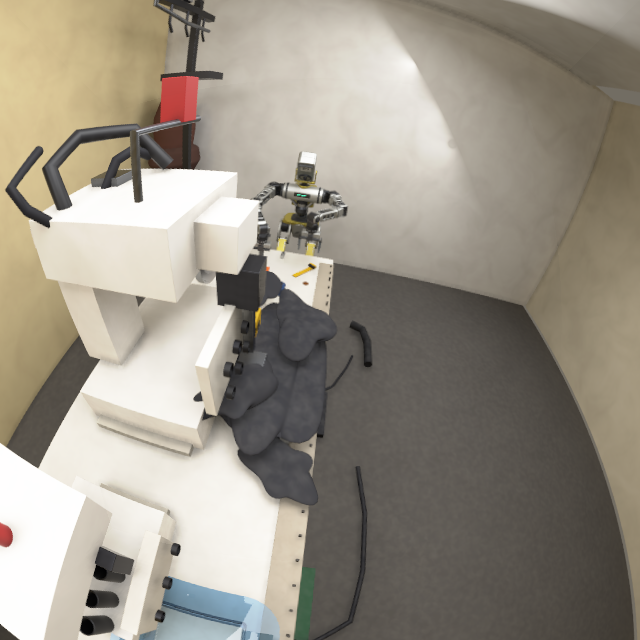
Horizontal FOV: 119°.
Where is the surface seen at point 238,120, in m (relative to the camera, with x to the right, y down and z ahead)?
(-0.817, -1.999, 2.561)

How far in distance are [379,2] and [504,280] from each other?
348.7cm

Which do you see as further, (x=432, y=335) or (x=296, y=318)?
(x=432, y=335)

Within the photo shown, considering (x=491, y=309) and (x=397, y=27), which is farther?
(x=491, y=309)

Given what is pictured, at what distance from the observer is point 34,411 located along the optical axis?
147.9cm

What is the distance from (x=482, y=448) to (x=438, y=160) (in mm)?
2670

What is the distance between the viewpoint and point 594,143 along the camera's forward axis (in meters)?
2.100

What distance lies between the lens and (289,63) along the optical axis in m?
2.168

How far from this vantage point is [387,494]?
162.2 centimetres

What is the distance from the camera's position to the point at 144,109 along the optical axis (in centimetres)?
215.7

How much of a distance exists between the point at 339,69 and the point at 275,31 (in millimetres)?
736

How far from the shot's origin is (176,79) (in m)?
0.514

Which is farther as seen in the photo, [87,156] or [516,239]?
[516,239]

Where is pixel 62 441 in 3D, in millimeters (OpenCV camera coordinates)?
(-978, 461, 814)

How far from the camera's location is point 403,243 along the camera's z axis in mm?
3318

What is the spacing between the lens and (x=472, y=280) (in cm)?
352.0

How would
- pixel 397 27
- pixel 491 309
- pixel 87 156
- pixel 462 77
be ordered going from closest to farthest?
1. pixel 87 156
2. pixel 397 27
3. pixel 462 77
4. pixel 491 309

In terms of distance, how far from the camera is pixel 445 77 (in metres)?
2.099

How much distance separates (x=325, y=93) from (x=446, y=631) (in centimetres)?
412.5

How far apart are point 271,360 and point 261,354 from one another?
5.2 cm

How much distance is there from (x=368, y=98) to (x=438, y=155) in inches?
35.30

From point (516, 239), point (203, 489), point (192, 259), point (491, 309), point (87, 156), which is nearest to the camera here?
point (192, 259)

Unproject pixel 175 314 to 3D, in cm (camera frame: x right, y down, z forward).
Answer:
(-61.7, -2.3, 121.6)
